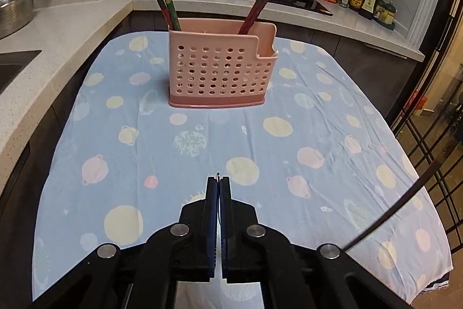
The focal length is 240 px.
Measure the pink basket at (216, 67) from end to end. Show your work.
Actual span: about 15.9 cm
Edges: (223, 19), (223, 107)
Span in the image = 107 - 19 = 88 px
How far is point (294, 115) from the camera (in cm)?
44.5
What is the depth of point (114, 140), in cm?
34.7
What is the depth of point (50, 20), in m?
0.572
